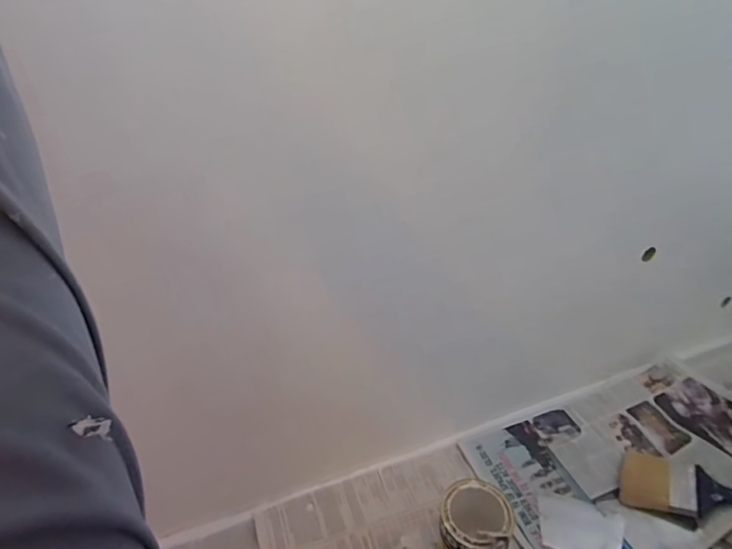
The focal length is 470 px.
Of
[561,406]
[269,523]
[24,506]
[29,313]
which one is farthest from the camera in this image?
[561,406]

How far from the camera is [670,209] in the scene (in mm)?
1094

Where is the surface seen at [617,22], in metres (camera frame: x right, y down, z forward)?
(0.591, -0.593, 1.102)

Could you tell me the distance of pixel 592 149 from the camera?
115.6 centimetres

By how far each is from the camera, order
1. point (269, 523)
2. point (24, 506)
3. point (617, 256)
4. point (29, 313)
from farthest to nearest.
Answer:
point (617, 256), point (269, 523), point (29, 313), point (24, 506)

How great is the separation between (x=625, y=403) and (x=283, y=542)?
2.359 ft

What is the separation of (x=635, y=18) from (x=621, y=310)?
68.5 cm

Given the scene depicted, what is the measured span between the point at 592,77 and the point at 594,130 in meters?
0.130

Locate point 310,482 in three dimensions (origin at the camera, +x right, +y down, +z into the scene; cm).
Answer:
(-10.3, 38.4, 86.6)

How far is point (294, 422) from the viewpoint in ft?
2.852

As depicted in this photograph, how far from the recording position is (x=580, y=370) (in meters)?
1.115

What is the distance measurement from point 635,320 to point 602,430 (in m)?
0.385

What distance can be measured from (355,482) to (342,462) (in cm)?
5.0

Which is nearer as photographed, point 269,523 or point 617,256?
point 269,523

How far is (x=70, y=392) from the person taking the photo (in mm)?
175

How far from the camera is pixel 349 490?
0.836 metres

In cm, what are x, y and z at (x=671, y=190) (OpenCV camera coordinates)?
(70.7, -19.5, 108.3)

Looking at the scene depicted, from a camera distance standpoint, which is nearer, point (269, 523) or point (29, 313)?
point (29, 313)

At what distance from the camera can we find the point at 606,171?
116.5 cm

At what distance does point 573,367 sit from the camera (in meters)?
1.111

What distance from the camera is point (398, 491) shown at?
2.748ft

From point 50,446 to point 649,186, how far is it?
1.260 meters

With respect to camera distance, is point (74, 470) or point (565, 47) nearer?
point (74, 470)
